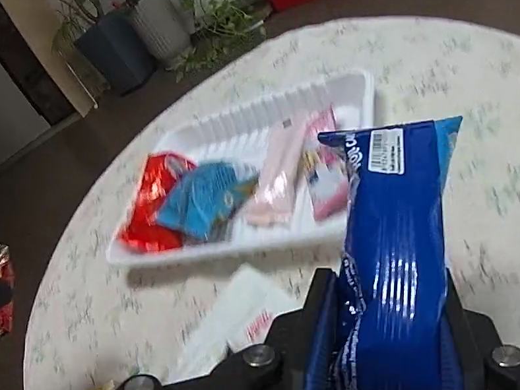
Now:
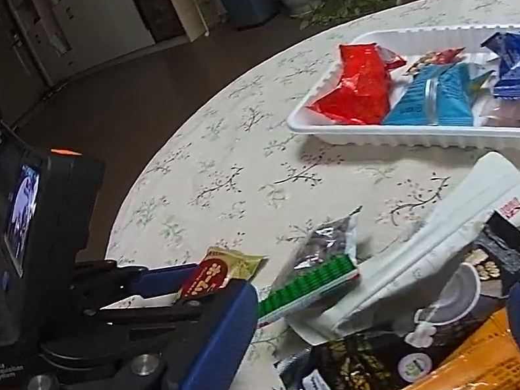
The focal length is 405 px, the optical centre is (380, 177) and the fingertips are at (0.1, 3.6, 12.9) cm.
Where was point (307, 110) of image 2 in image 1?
[119, 240]
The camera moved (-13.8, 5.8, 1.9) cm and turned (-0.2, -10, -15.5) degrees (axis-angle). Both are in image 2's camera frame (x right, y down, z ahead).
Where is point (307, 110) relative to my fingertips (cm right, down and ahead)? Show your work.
In image 1: (119, 240)
Lens distortion: too large to triangulate
Estimated depth: about 36.6 cm
Right of the camera: about -6.8 cm
Down from the camera: about -6.2 cm
Offset = (right, down, depth) - fingertips = (-6.8, -6.2, 36.6) - (0.1, 3.6, 12.9) = (-6.9, -9.8, 23.7) cm
Between the fingers? no
